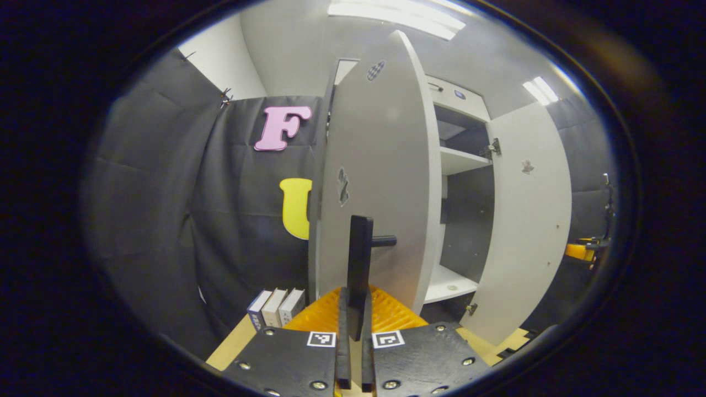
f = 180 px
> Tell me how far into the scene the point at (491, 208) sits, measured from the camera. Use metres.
I'd say 0.449 metres.
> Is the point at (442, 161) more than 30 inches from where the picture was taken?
No.
